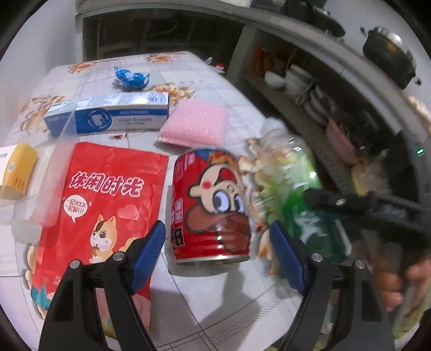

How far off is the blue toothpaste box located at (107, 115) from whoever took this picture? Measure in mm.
171
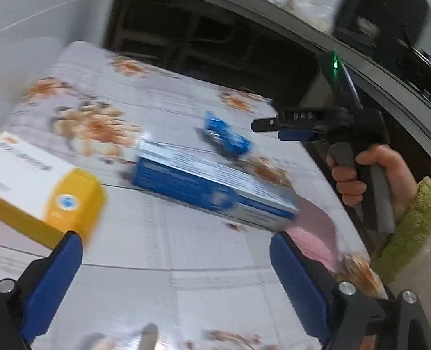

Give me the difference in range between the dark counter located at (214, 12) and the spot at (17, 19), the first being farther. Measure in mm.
734
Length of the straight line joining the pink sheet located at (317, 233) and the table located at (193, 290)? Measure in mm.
173
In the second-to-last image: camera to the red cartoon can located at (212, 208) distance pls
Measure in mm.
106
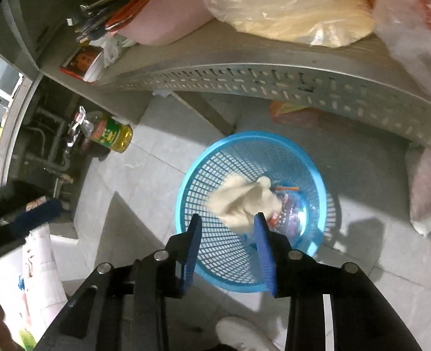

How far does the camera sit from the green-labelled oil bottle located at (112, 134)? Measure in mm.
875
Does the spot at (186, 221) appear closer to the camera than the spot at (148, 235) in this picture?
Yes
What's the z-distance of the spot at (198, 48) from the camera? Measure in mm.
209
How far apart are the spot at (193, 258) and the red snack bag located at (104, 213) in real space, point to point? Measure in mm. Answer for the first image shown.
105
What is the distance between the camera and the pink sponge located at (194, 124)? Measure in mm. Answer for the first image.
197
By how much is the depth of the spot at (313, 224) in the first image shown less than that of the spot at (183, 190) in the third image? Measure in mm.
221
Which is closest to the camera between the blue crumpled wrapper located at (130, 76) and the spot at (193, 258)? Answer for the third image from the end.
spot at (193, 258)
